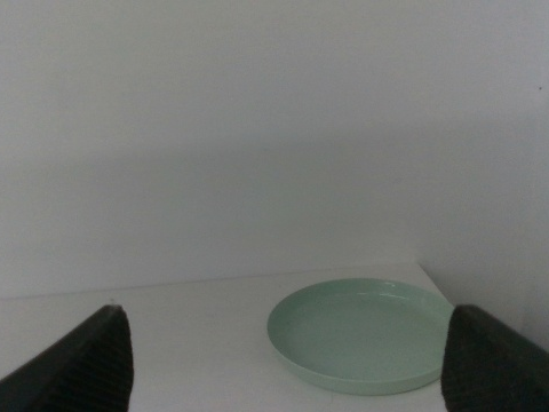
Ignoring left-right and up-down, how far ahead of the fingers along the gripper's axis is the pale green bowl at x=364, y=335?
~339 mm
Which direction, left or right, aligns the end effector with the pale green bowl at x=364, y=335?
Right
